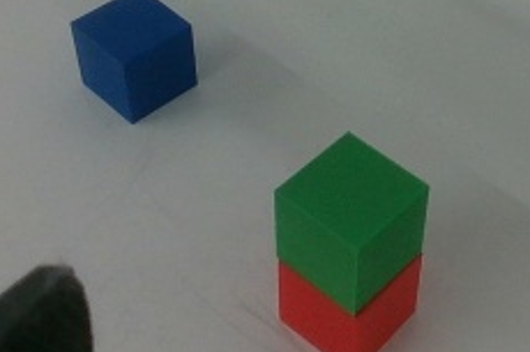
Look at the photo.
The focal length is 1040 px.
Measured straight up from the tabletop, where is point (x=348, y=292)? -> 6.4 cm.
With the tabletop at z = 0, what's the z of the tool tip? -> 35.6 cm.
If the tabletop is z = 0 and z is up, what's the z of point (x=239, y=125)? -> 0.0 cm.
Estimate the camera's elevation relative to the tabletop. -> 46.1 cm.
